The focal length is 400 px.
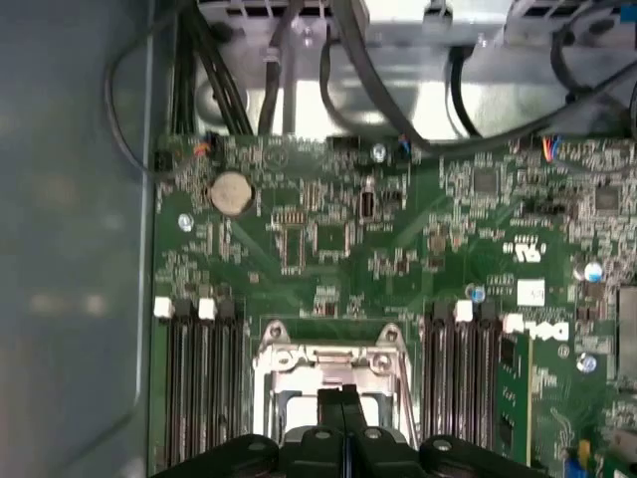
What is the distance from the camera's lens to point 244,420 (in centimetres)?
19.0

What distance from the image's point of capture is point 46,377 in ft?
0.42

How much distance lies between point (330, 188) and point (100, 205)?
0.332 feet

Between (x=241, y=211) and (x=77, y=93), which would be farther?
(x=241, y=211)

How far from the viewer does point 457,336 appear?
0.18 metres

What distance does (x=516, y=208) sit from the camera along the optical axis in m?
0.19

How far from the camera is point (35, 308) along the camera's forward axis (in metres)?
0.12

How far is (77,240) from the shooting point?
0.14 m

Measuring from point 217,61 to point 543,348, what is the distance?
0.711ft

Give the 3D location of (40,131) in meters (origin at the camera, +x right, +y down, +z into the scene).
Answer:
(-0.087, -0.035, 0.123)

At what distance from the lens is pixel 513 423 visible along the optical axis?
0.543 feet

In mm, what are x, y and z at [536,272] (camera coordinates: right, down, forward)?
(106, 14, 188)

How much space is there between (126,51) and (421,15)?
4.80 inches

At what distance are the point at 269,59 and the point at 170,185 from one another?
8.4 centimetres

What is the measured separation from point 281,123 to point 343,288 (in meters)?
0.09

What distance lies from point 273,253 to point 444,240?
8.3cm

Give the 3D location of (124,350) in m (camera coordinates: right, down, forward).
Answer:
(-0.086, 0.048, 0.176)

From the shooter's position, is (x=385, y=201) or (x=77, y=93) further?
(x=385, y=201)

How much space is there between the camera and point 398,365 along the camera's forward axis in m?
0.19

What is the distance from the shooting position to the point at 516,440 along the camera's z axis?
16.3cm

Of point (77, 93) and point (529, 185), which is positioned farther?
point (529, 185)
